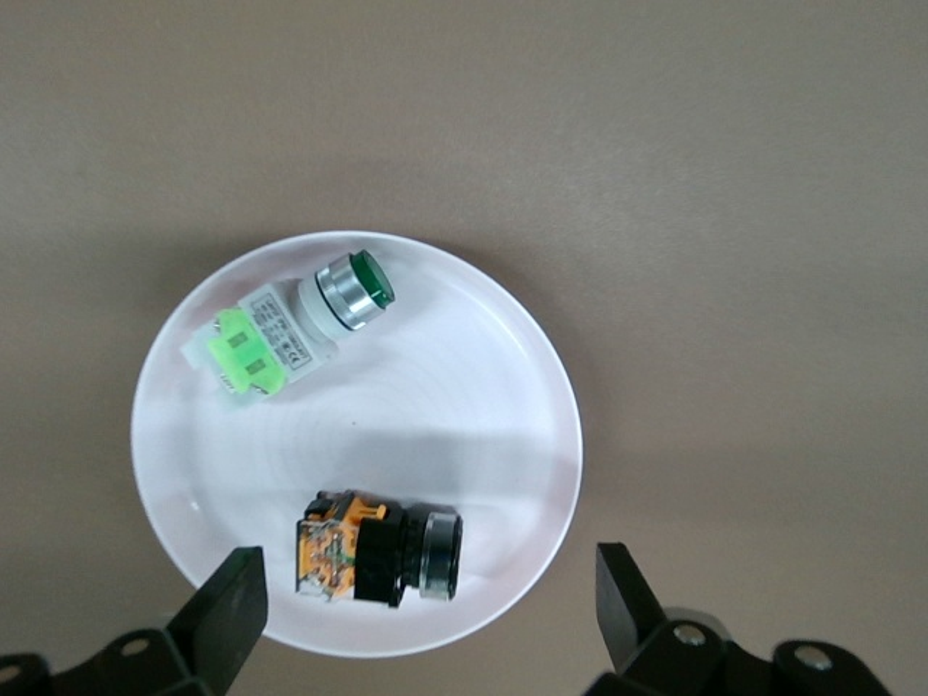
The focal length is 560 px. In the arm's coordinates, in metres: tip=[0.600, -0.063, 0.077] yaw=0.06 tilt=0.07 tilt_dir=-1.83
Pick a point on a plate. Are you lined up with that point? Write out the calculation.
Plate: at (442, 405)
Spot straight below the gripper: (445, 449)
Gap right in the image ≈ 0.000 m
Gap up in the image ≈ 0.020 m
Image right, in the arm's axes = (cos(yaw), sin(yaw)) = (cos(0.06), sin(0.06)) = (0.998, 0.060)
Image up, in the arm's axes = (-sin(yaw), cos(yaw)) = (-0.060, 0.998)
Move = gap right × image right + gap up × image up = 0.000 × (0.998, 0.060) + 0.020 × (-0.060, 0.998) = (-0.001, 0.020) m
Target = tip + move = (0.600, -0.063) + (-0.001, 0.020) = (0.599, -0.043) m
Distance to move = √((-0.001)² + 0.020²) = 0.02002 m
Lined up (within 0.02 m)? 0.02002 ≥ 0.02, so no
